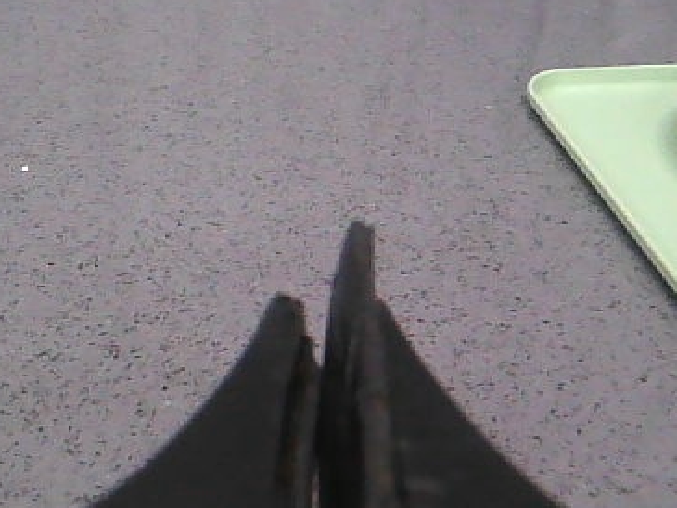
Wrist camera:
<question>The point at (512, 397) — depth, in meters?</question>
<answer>Roughly 0.369 m from the viewpoint.</answer>
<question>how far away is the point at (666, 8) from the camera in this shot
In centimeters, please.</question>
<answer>About 74.8 cm.</answer>
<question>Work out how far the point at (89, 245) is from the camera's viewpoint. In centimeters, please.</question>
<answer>Around 44.3 cm.</answer>
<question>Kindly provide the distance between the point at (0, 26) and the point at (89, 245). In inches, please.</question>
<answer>Straight line: 11.8 in.</answer>
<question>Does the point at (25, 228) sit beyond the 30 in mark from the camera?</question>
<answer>No</answer>
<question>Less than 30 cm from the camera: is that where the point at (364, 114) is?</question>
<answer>No</answer>
